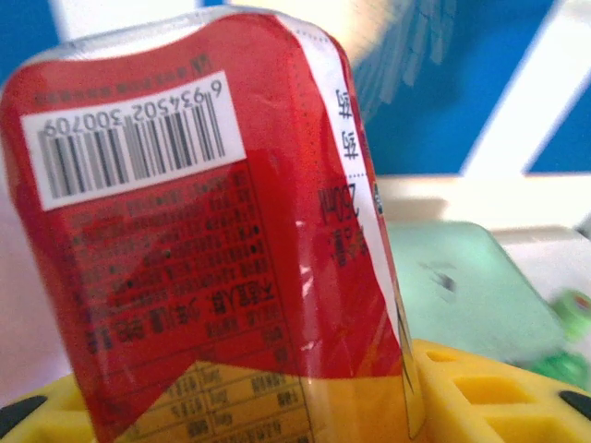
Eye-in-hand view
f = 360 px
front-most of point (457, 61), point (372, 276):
Point (372, 276)
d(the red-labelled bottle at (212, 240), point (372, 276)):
3 cm
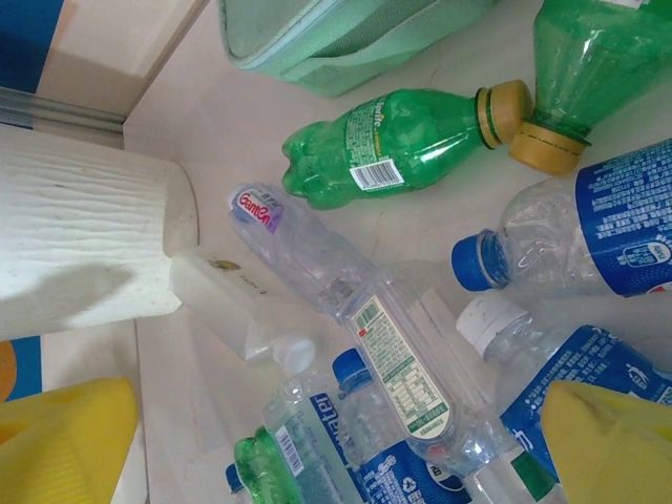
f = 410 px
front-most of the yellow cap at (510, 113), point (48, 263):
The yellow cap at (510, 113)
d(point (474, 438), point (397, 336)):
6 cm
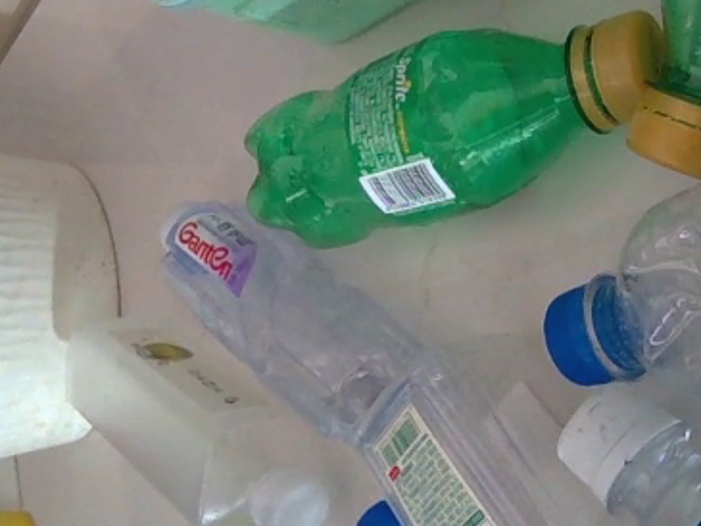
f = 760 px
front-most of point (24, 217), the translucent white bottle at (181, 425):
The translucent white bottle at (181, 425)
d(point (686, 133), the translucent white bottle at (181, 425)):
26 cm
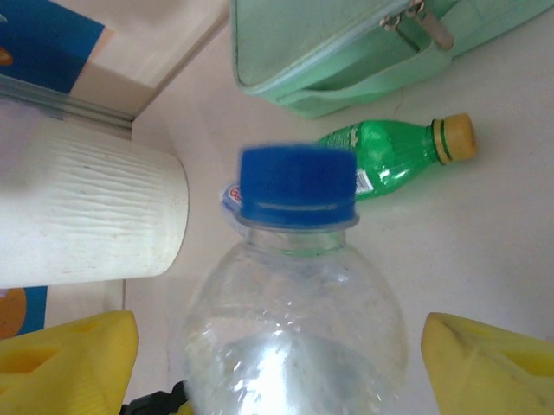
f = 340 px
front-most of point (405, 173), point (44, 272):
Point (405, 173)
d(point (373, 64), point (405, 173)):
8 cm
